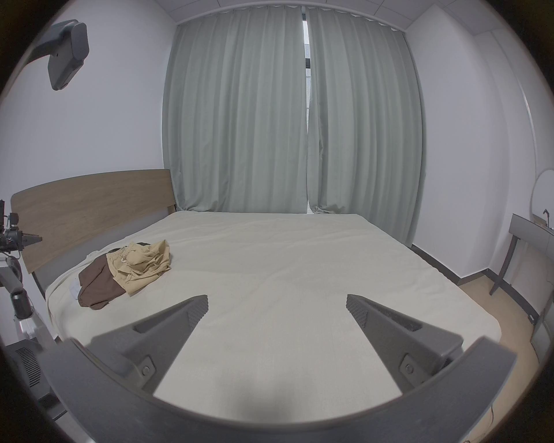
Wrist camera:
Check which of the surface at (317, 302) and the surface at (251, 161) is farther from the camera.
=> the surface at (251, 161)
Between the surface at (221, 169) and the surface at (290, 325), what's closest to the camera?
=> the surface at (290, 325)
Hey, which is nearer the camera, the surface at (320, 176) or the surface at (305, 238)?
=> the surface at (305, 238)
